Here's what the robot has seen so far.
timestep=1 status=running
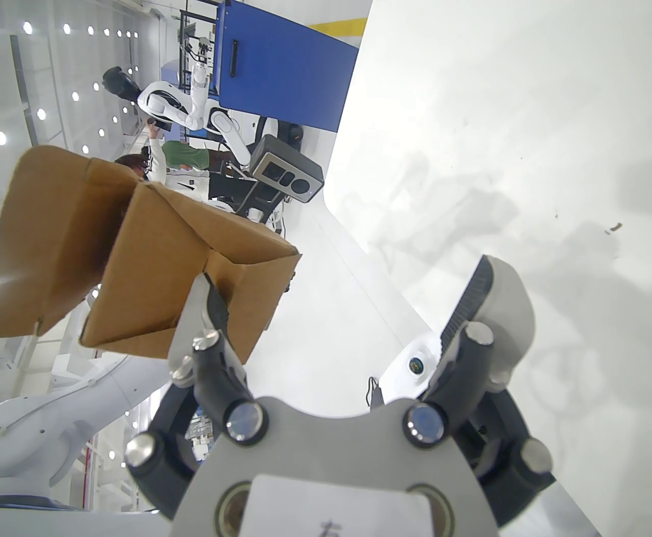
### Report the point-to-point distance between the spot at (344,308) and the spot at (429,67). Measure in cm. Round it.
165 centimeters

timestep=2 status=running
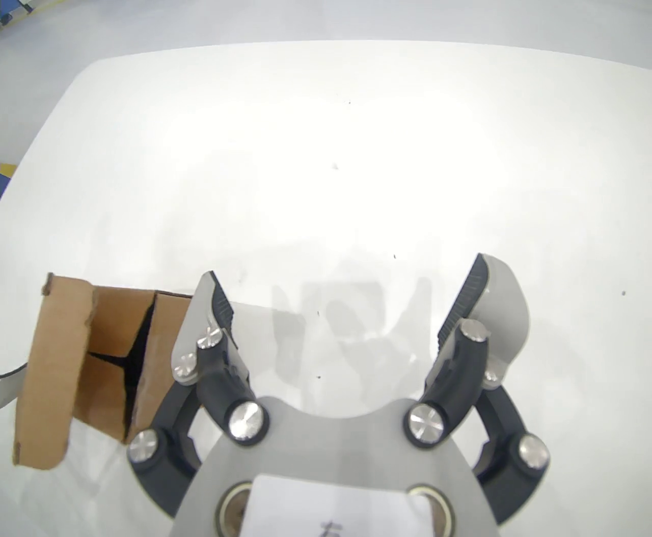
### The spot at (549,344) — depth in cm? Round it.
16 centimeters

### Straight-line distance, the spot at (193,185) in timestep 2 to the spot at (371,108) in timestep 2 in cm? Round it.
20 centimeters

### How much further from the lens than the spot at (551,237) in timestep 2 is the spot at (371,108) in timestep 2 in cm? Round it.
6 centimeters

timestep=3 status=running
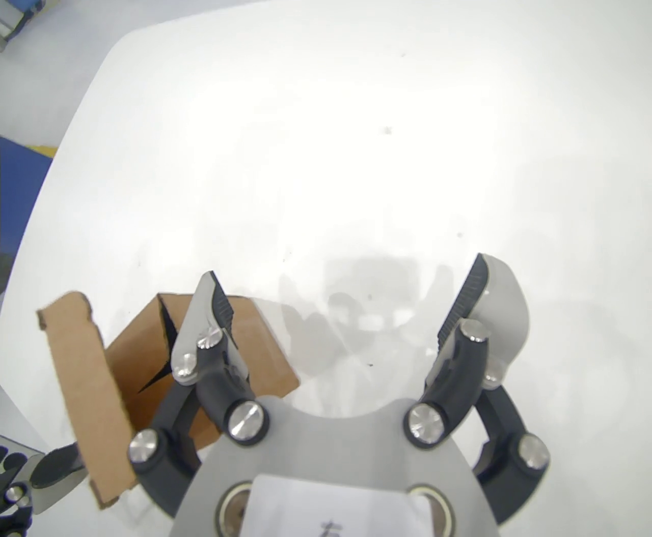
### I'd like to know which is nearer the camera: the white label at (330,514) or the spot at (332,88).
the white label at (330,514)

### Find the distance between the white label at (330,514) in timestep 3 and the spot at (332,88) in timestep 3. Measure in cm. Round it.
27 centimeters

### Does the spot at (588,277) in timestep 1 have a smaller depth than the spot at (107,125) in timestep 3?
yes

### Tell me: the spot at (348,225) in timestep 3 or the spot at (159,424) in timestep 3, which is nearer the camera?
the spot at (159,424) in timestep 3

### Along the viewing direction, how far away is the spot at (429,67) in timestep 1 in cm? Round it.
32 centimeters

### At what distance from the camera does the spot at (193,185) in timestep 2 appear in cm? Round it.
25 centimeters

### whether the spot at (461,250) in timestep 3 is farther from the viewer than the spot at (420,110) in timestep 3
no

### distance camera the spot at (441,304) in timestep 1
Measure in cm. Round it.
32 centimeters

